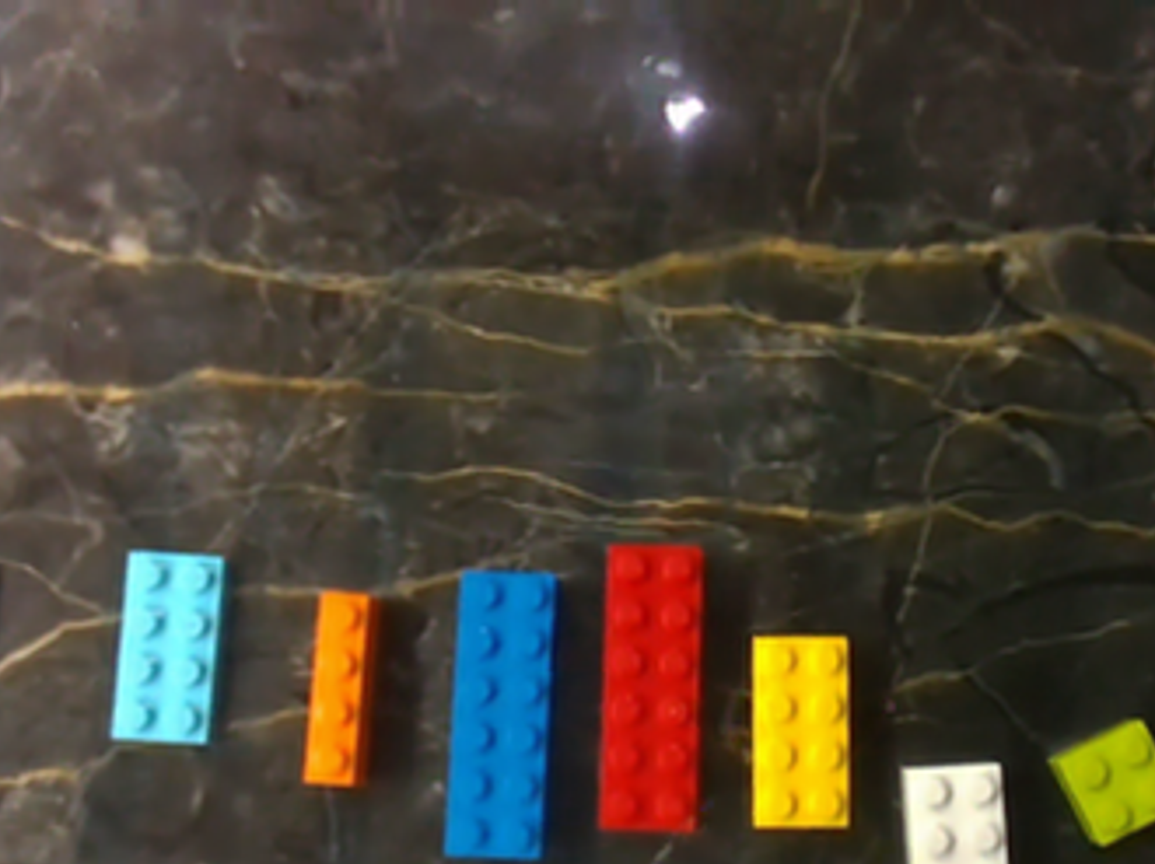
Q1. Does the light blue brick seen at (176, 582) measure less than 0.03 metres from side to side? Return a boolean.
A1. True

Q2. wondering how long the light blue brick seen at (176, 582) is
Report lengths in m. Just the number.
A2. 0.032

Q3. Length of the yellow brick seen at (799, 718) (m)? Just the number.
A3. 0.032

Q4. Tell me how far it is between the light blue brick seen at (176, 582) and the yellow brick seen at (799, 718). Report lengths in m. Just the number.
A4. 0.109

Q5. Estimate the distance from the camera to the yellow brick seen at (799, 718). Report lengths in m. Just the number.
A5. 0.266

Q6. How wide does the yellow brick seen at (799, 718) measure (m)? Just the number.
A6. 0.016

